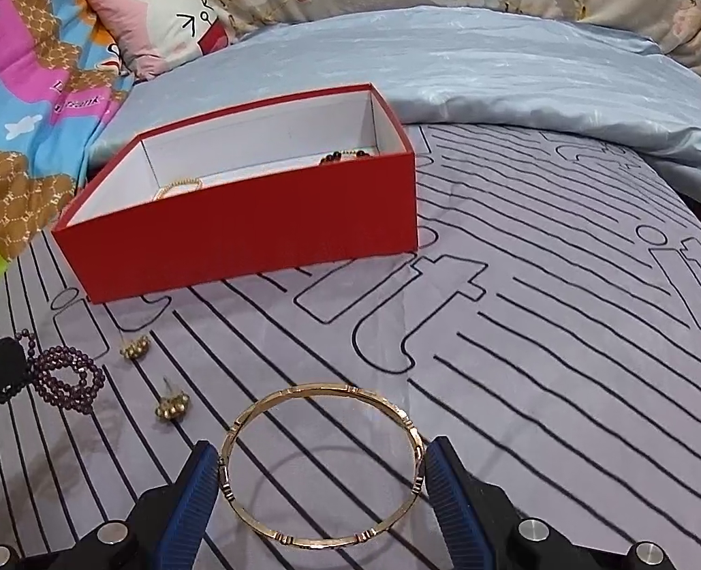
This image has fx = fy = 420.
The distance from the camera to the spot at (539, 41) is 76 cm.
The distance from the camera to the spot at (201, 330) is 23 cm.
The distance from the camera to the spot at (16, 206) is 43 cm.
